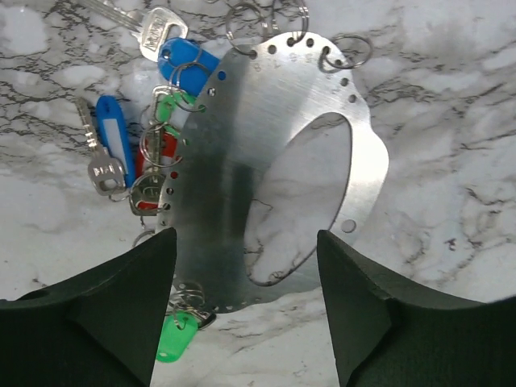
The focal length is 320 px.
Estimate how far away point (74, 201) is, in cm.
18.3
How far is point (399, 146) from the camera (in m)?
0.18
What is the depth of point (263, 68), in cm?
16.1
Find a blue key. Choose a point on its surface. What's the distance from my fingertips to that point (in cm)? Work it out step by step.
Where the fingertips would meet: pixel (246, 237), depth: about 14.9 cm
Blue key: pixel (178, 52), depth: about 15.4 cm
Ahead = object depth - fingertip depth = 15.4 - 14.9 = 0.5 cm
Right of the fingertips: about -3.4 cm
Down from the fingertips: about -9.0 cm
Straight-line distance = sqrt(ahead^2 + right^2 + down^2) = sqrt(0.5^2 + (-3.4)^2 + (-9.0)^2) = 9.6 cm
